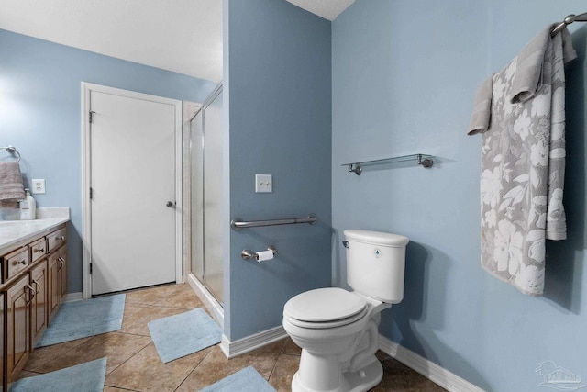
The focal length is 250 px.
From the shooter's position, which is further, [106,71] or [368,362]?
[106,71]

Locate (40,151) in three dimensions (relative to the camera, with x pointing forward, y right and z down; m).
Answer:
(2.17, -2.17, -0.38)

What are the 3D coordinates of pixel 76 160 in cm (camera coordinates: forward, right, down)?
(229, -196, -32)

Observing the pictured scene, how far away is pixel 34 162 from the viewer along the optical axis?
215 centimetres

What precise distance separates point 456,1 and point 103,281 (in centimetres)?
336

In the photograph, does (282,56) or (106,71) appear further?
(106,71)

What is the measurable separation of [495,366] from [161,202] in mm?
2806

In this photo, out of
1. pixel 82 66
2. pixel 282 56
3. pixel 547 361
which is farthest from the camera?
pixel 82 66

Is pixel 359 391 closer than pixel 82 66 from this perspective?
Yes

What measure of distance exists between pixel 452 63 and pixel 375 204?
0.84m

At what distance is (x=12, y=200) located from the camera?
2049 millimetres

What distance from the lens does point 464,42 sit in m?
1.20

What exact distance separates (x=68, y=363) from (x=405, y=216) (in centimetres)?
213

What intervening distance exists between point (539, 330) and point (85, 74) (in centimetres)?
356

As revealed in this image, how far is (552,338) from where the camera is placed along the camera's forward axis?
94 cm

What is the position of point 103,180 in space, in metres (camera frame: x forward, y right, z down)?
(2.38, -1.79, -0.15)

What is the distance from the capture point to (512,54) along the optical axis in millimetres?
1048

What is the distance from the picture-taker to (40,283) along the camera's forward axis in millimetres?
1557

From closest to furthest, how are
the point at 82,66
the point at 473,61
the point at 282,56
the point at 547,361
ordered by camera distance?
1. the point at 547,361
2. the point at 473,61
3. the point at 282,56
4. the point at 82,66

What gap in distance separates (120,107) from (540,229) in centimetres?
311

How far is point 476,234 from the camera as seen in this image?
1.17 meters

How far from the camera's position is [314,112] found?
188cm

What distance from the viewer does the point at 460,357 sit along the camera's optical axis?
1228mm
